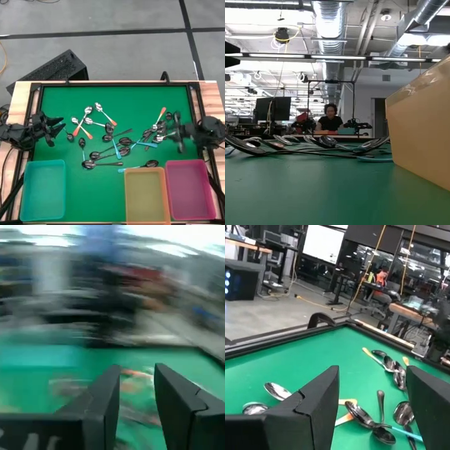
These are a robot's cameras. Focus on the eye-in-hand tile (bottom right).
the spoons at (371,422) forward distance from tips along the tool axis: 171 mm
